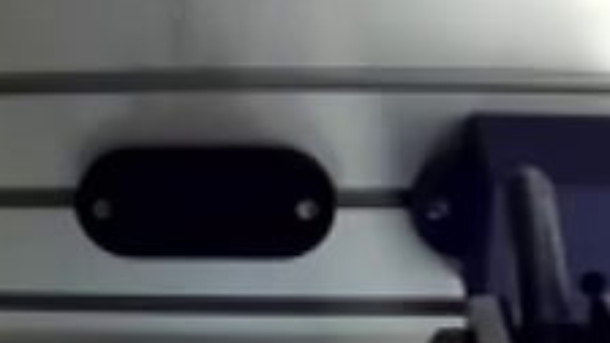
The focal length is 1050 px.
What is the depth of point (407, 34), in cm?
38.7
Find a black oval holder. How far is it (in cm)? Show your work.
Position in the image: (170, 202)
Edges: (74, 202), (336, 202)
Apparent size = 336 − 74 = 262 px
True size ≈ 10.5 cm
Distance = focal length × true size ÷ apparent size = 1050 × 10.5 ÷ 262 = 42.1 cm
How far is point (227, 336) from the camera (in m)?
0.449
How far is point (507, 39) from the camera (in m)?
0.388
